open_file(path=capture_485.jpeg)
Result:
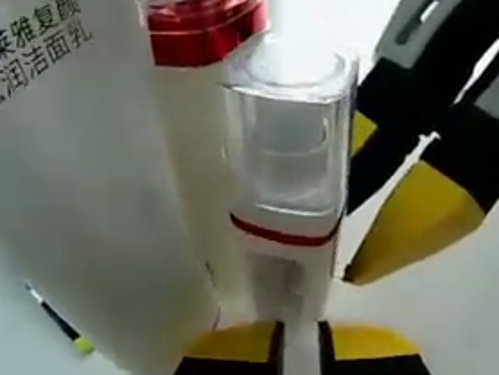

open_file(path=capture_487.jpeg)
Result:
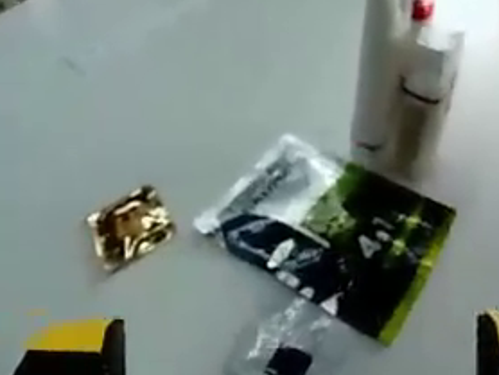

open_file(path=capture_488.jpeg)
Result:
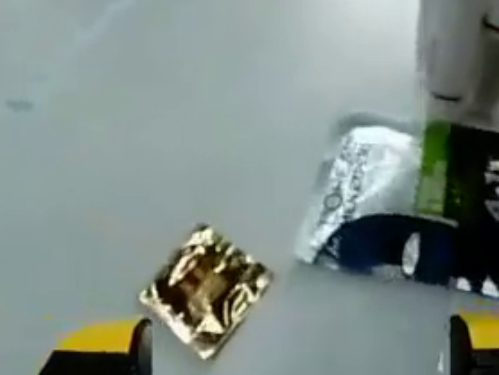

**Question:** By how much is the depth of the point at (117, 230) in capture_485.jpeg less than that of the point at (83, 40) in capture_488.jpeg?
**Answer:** 36.5 centimetres

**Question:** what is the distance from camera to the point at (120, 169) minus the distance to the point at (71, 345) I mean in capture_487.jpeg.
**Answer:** 23.7 centimetres

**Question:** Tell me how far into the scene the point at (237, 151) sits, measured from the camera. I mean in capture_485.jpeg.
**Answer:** 8.2 centimetres

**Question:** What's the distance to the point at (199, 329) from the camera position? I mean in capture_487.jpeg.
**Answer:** 22.7 centimetres

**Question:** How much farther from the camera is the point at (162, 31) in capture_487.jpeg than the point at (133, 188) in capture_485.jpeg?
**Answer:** 44.1 centimetres

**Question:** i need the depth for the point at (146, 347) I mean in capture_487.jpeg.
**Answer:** 22.1 centimetres

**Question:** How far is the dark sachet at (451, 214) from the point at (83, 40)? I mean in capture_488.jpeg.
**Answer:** 46.1 centimetres

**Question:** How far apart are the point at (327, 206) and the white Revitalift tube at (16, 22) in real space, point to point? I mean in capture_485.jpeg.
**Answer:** 7.1 centimetres

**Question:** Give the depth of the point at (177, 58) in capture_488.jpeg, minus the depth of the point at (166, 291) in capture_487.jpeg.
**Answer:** 10.7 centimetres

